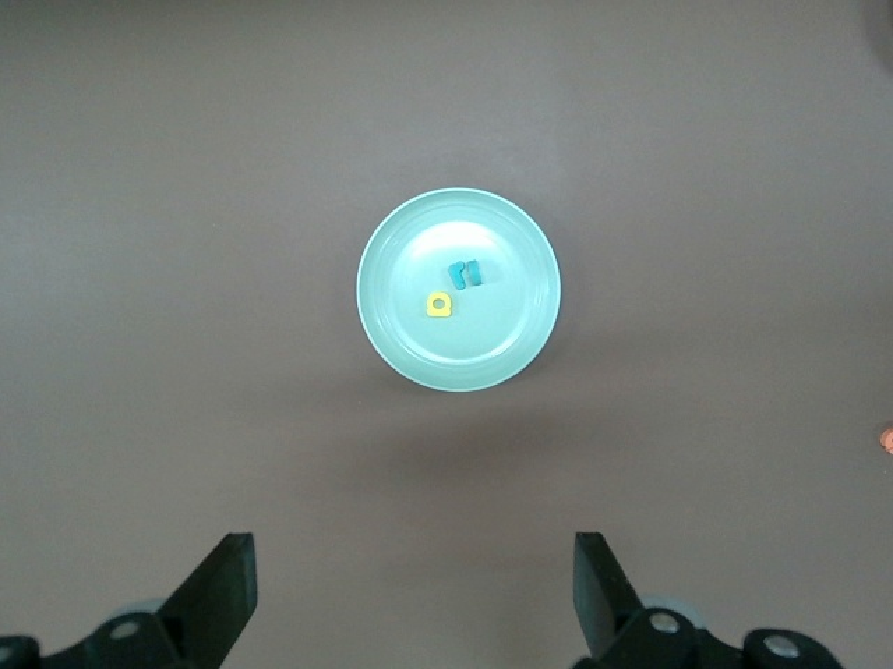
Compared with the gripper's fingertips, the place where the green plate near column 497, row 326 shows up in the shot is higher.
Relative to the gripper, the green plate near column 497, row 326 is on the right.
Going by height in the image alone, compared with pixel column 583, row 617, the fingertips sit higher.
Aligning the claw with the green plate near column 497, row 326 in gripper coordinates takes 0.057 meters right and 0.042 meters up.
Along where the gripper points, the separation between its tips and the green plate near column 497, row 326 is 0.390 meters.
